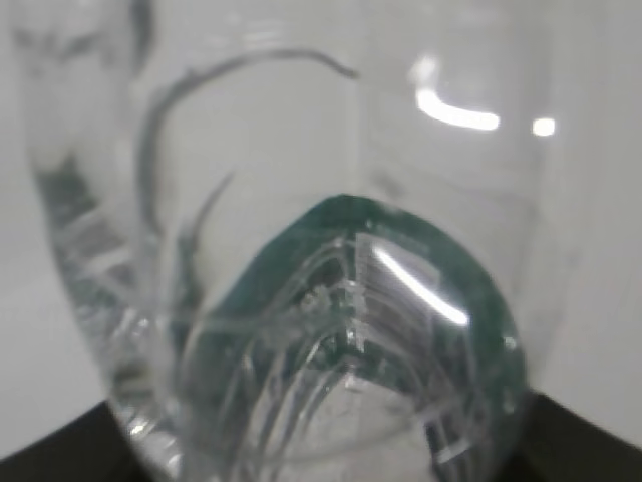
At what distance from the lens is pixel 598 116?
1.040 ft

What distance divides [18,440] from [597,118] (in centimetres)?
39.2

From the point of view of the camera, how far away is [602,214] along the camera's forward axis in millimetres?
299

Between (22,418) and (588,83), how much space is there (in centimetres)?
39.7

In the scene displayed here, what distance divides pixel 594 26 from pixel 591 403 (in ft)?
0.799

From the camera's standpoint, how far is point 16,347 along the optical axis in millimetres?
264

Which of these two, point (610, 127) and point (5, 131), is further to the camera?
point (610, 127)

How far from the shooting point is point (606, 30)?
0.333 metres

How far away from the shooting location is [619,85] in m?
0.318

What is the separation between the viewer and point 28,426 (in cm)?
27.7

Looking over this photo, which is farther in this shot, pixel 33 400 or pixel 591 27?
pixel 591 27

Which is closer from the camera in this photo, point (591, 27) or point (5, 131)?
point (5, 131)

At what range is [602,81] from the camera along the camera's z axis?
0.323 metres

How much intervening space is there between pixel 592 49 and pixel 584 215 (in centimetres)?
11.7

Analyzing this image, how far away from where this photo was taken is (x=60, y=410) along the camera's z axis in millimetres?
301

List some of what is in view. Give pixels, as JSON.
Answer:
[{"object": "bottle", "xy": [301, 251]}]

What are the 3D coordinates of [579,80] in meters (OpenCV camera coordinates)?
(0.169, -0.094, 0.328)

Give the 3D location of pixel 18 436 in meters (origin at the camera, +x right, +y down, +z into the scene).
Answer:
(-0.167, 0.117, 0.271)
